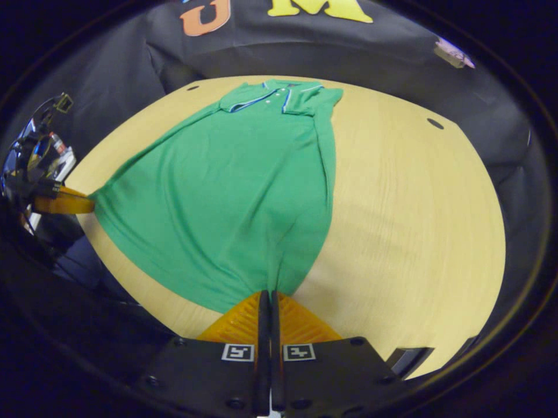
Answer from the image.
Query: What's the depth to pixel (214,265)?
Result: 16.1 cm.
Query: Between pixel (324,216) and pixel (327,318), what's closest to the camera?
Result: Pixel (327,318).
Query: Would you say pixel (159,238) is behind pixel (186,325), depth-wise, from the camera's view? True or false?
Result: True.
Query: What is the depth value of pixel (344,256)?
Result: 16.0 cm.
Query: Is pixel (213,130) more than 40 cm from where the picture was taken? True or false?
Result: False.
